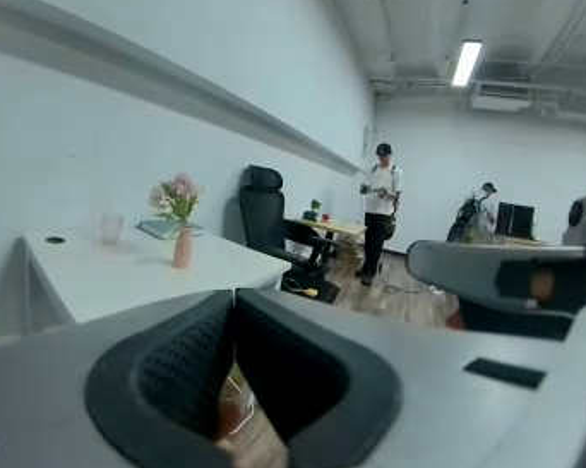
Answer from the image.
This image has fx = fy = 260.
Q: From the camera's point of view, is the spot at (331, 100) more than 20 feet away?
A: no
Q: the depth at the spot at (453, 24)? Round it. Reply in plain English.
A: The spot at (453, 24) sits about 8 feet away.
Q: Camera-wise, the spot at (406, 35) or the spot at (295, 246), which is closer? Reply in plain English.
A: The spot at (295, 246) is closest.
Q: Is the distance from the camera to the spot at (360, 0) smaller than the distance from the camera to the spot at (439, 96)?
A: yes
Q: Estimate depth: the spot at (401, 153). Round it. Reply in plain English.
A: The spot at (401, 153) sits about 16 feet away.
